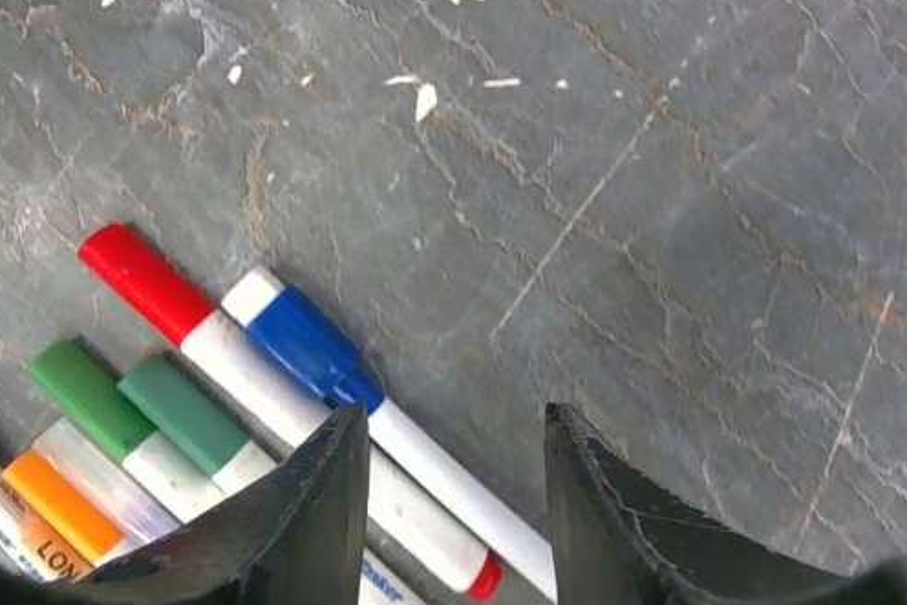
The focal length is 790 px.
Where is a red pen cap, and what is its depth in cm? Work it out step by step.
Position in the image: (117, 253)
Edges: (94, 234), (196, 325)
Size in pixels = sqrt((196 - 94)^2 + (325 - 234)^2) = 137 px
True size: about 3.0 cm
Depth = focal length * true size / size in pixels = 790 * 3.0 / 137 = 17.3 cm
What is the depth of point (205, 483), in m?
0.184
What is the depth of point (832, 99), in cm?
17.4
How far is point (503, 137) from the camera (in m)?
0.176
